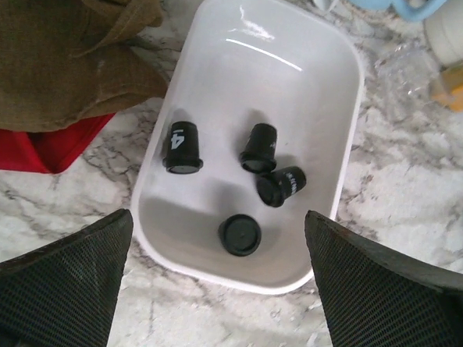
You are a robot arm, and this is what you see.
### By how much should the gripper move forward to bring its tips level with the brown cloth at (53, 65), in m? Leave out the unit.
0.16

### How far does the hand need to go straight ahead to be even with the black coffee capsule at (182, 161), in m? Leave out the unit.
0.10

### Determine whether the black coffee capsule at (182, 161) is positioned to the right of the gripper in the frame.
no

